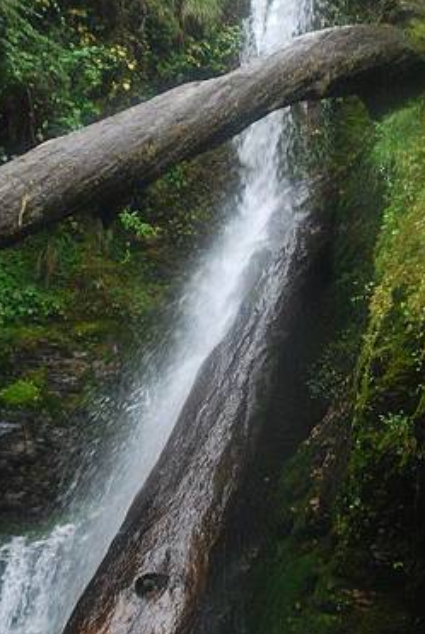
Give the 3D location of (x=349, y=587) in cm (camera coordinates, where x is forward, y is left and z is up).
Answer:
(523, -85, -168)

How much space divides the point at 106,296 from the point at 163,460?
394cm

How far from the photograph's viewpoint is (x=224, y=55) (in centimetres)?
1186

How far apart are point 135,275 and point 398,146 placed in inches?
166

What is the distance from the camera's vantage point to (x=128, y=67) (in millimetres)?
10804

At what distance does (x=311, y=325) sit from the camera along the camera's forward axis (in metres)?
8.06

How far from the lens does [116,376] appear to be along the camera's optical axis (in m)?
9.58

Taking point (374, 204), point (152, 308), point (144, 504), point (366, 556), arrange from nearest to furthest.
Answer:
point (366, 556)
point (144, 504)
point (374, 204)
point (152, 308)

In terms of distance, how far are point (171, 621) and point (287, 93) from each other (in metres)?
4.26

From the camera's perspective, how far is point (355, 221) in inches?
339

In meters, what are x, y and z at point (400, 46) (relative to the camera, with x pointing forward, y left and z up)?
(7.83, -1.76, 2.53)

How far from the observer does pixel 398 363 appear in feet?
17.1

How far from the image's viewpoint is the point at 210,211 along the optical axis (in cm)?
1112

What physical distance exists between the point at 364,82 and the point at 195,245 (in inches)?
145

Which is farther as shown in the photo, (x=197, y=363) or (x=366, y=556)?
(x=197, y=363)

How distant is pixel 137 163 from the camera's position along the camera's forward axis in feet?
19.7

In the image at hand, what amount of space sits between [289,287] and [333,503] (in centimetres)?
287

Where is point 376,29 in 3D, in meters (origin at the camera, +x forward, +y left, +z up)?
(7.77, -1.53, 2.67)

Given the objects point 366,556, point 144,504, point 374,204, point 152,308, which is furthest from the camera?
point 152,308

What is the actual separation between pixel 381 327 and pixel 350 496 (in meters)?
1.14

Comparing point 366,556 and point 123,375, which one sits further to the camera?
point 123,375

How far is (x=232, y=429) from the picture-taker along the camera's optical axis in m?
6.69

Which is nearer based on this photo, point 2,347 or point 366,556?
point 366,556
